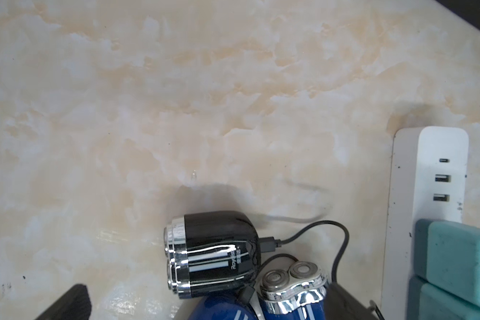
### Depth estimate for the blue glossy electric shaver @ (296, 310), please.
17.1 centimeters, roughly.

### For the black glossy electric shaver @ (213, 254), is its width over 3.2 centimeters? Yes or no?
Yes

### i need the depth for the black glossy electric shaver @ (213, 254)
Roughly 16.9 centimeters from the viewpoint.

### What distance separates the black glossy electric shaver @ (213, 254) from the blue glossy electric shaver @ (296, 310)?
Around 7.0 centimeters, point to point.

